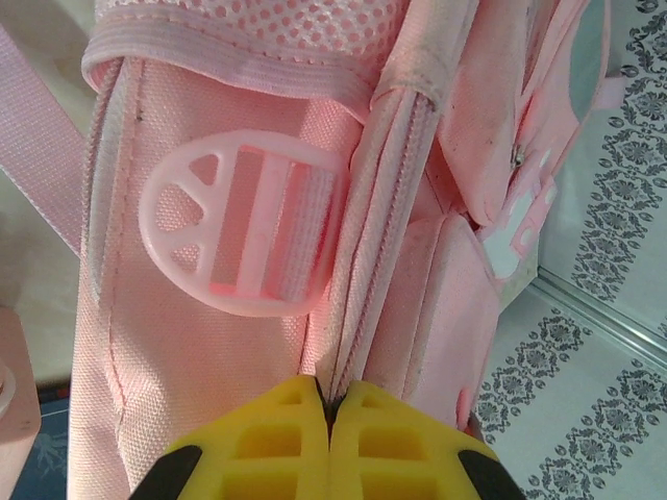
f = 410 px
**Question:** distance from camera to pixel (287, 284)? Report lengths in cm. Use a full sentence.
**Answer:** The z-distance from the camera to pixel (287, 284) is 8.5 cm.

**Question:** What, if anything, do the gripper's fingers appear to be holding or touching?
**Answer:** Apparently the zippered edge of the pink bag.

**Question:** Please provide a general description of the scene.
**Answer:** A pink fabric bag with a mesh pocket, zippers and a plastic buckle fills much of the view. Two yellow gripper fingers with dark tips extend from the bottom of the image towards it. On the right, there are pale surfaces with black ornamental patterns, separated by a metallic strip.

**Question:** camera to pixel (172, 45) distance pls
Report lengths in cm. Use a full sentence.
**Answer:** Relative to the camera, pixel (172, 45) sits at a depth of 7.4 cm.

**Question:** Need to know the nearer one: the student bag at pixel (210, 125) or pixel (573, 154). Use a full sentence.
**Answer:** Between the student bag at pixel (210, 125) and pixel (573, 154), the lens is nearest to the student bag at pixel (210, 125).

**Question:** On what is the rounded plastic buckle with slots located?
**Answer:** On the side of the pink bag.

